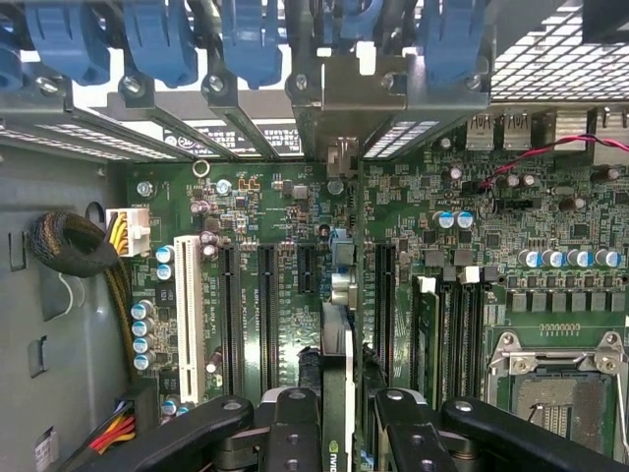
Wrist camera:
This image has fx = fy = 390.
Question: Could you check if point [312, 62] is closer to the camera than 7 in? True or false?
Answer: True.

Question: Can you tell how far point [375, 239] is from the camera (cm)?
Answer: 20.4 cm.

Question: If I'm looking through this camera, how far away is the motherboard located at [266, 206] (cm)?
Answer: 20.3 cm.

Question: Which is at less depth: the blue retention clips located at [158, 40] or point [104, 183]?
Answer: The blue retention clips located at [158, 40].

